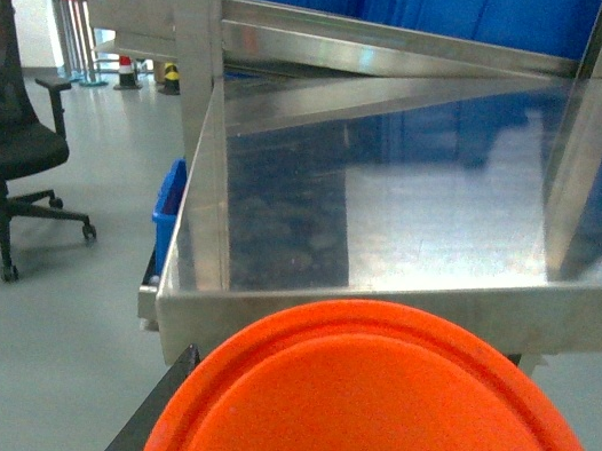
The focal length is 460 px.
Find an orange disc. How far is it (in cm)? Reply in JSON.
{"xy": [343, 411], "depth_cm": 6.8}
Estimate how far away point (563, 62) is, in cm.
73.8
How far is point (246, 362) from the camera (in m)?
0.068
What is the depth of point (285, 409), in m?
0.068
